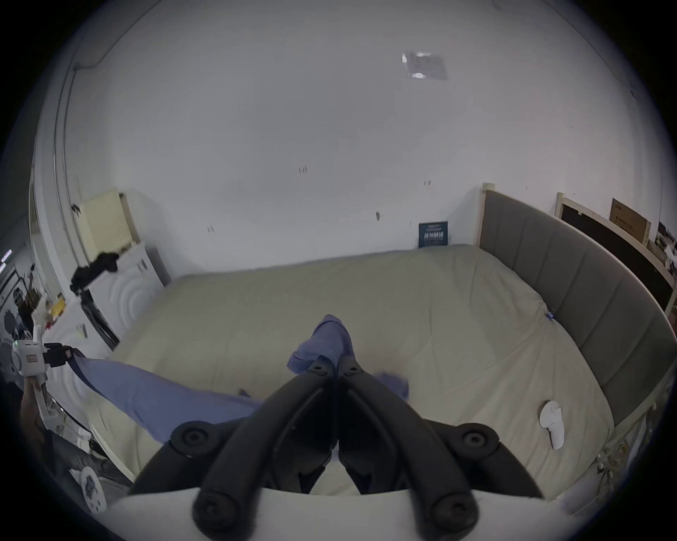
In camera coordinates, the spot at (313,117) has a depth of 75 cm.
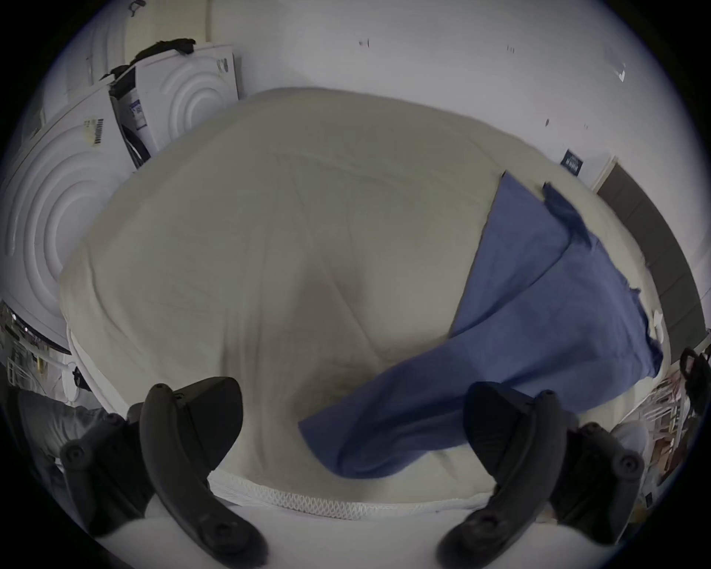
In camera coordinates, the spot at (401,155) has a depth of 27 cm.
